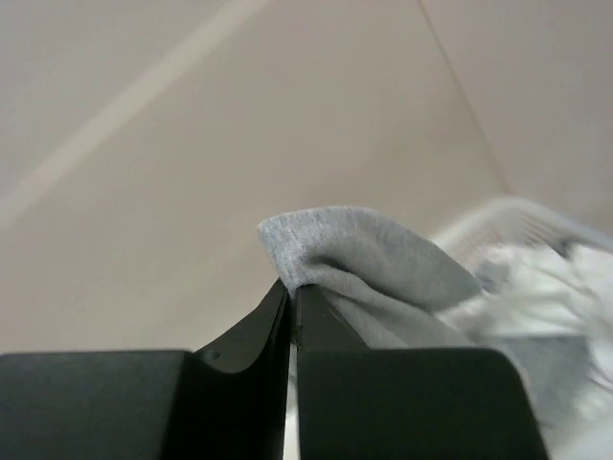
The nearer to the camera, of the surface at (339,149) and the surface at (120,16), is the surface at (120,16).
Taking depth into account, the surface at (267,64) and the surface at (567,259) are 0.438m apart.
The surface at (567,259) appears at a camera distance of 0.455m.
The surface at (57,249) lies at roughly 0.509m from the camera.
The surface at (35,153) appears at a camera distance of 0.459m.
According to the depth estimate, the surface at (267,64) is 0.461m from the camera.
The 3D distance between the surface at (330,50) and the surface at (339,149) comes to 0.127m.
